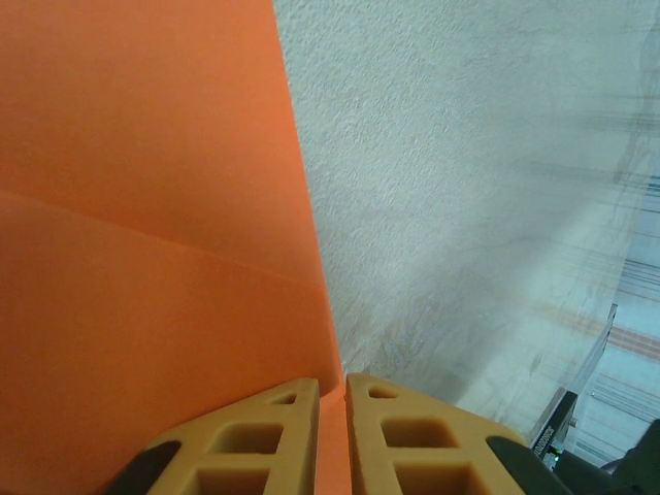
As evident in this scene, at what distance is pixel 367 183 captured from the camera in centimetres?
9.1

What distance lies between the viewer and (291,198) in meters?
0.075

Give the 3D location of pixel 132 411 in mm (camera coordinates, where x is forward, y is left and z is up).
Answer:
(62, 30, -26)

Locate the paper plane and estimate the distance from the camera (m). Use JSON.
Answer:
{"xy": [145, 228], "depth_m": 0.057}

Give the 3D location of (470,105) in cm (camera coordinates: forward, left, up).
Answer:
(11.5, -4.2, 4.0)

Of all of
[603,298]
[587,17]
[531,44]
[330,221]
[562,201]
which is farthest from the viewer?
[603,298]

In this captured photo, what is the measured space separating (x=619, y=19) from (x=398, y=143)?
187 millimetres

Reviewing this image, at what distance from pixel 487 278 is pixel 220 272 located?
0.127 m

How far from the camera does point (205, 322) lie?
6.8 cm

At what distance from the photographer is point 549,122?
0.166 m

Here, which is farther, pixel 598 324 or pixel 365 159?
pixel 598 324

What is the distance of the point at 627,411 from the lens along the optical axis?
602mm

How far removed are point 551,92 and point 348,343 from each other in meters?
0.132

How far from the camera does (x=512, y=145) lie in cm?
14.4

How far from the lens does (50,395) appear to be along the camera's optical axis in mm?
53

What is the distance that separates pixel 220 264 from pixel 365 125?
0.042 meters

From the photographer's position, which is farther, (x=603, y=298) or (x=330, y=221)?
(x=603, y=298)

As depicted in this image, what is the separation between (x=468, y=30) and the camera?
4.08 inches
